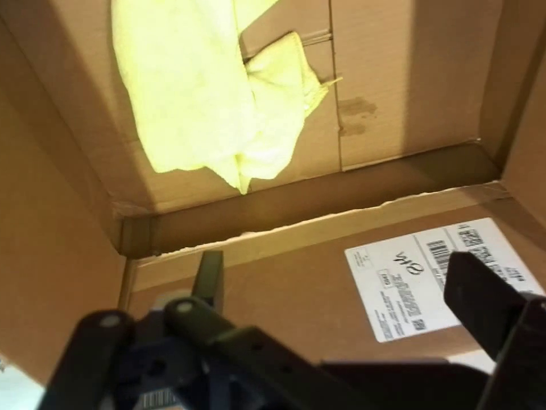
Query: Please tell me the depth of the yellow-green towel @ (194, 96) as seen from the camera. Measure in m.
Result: 0.376 m
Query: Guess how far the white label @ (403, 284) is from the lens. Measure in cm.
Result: 38.9 cm
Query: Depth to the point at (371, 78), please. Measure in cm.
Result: 46.3 cm
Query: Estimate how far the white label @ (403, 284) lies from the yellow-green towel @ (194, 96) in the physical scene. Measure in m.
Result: 0.258 m
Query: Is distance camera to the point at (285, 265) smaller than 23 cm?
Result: No
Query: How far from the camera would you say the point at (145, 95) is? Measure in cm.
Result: 36.7 cm
